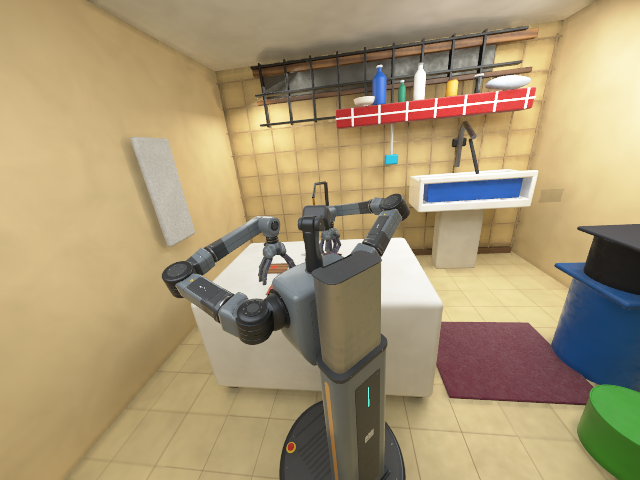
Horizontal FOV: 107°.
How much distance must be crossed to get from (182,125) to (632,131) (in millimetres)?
4025

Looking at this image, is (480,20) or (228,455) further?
(480,20)

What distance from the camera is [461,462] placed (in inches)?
50.40

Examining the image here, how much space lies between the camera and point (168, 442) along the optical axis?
1495mm

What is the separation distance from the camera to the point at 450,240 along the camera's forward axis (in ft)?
9.912

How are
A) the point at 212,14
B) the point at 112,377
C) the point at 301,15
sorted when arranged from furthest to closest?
the point at 301,15 → the point at 212,14 → the point at 112,377

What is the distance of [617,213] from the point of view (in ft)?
6.792

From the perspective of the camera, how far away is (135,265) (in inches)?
72.97

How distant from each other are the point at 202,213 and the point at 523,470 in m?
3.198

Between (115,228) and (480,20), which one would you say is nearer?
(115,228)

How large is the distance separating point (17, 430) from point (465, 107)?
4127mm

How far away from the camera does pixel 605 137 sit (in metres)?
2.144

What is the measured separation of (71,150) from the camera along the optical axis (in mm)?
1456

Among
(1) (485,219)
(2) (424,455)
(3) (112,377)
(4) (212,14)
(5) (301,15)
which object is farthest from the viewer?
(1) (485,219)

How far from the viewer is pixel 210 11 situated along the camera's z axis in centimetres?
181.6

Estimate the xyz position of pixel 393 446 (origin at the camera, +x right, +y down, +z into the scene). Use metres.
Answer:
(0.360, 1.011, 1.156)

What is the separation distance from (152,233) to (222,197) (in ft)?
4.046

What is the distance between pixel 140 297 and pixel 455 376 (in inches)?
97.90

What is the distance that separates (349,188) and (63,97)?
110.66 inches

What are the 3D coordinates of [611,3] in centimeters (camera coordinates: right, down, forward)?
(253.8, -205.9, 205.6)

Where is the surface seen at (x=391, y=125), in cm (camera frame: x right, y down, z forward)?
(87.1, -139.5, 287.6)

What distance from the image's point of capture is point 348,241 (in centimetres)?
220.2

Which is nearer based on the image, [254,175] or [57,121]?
[57,121]
